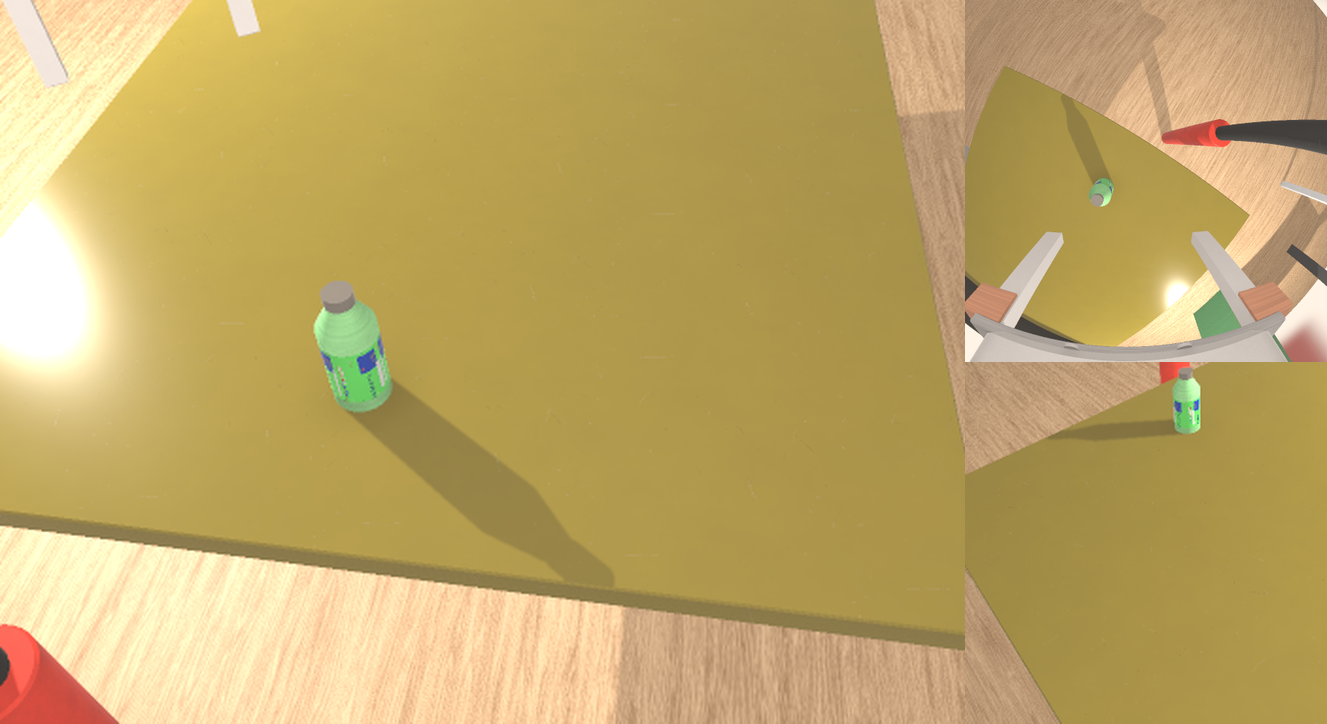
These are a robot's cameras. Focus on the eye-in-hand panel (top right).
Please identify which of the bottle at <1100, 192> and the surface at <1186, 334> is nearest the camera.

the bottle at <1100, 192>

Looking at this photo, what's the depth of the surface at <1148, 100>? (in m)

~1.263 m

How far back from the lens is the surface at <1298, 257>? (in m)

~1.543 m

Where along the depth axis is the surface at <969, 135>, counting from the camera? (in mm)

~1125 mm

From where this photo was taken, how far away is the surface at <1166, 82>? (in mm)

~1244 mm

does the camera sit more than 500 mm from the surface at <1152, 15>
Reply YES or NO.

YES

